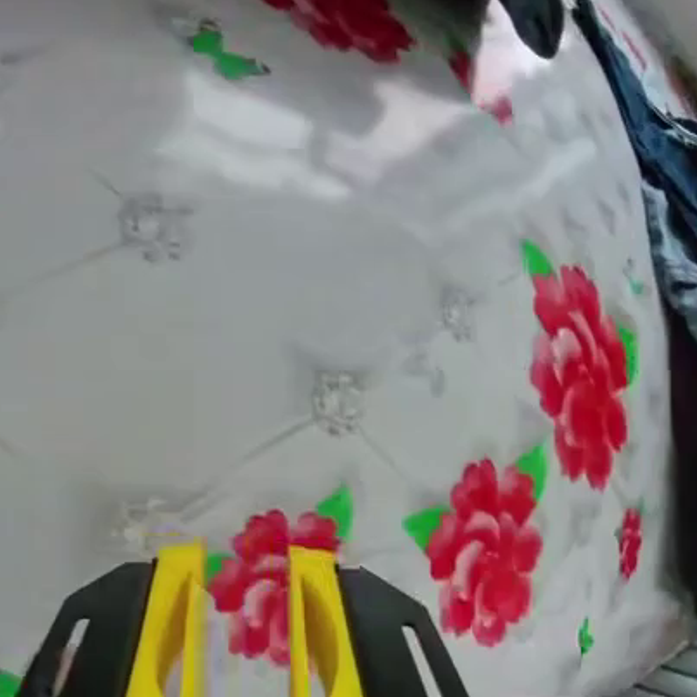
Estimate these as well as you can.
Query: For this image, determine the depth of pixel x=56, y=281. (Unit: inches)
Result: 7.1 in
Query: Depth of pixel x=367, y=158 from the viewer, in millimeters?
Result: 302 mm
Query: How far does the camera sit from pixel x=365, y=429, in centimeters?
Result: 25.6 cm
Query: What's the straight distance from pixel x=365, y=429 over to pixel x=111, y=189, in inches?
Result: 6.6 in
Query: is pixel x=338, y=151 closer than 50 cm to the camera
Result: Yes
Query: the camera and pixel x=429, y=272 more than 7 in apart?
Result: Yes
